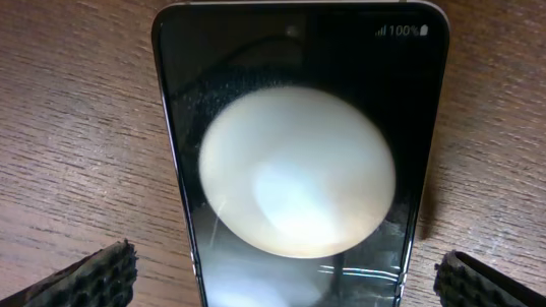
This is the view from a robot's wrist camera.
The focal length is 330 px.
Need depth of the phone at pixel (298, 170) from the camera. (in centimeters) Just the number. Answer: 8.9
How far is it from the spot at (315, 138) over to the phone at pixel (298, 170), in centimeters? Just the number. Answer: 1.0
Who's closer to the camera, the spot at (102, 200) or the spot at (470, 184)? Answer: spot at (470, 184)
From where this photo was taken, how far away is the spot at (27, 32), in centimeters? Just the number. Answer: 10.2
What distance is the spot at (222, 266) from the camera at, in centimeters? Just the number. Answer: 11.7
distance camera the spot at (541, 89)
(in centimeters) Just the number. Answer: 8.0
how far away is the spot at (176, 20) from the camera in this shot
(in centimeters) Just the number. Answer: 8.3
